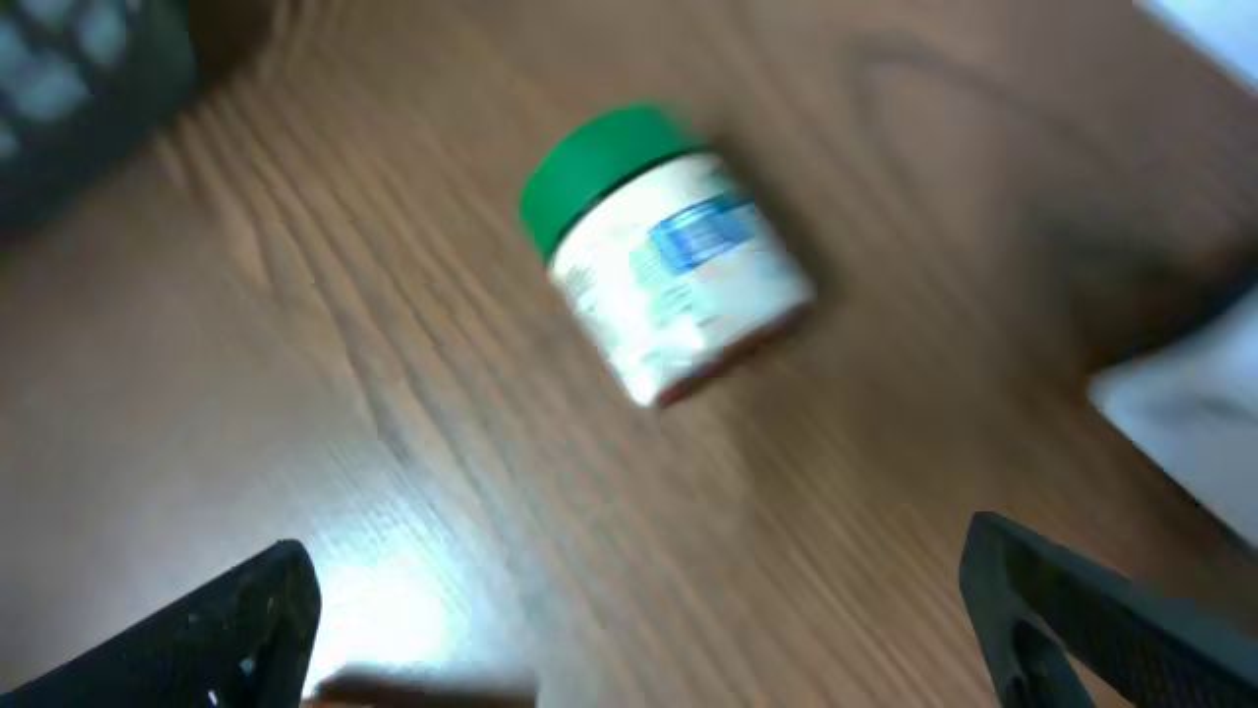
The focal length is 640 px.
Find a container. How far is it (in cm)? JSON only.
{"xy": [679, 278], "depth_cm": 19.0}
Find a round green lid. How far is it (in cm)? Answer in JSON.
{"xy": [635, 136], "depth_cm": 19.9}
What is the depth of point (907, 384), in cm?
24.1
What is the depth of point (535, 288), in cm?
25.3
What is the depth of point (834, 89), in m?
0.261
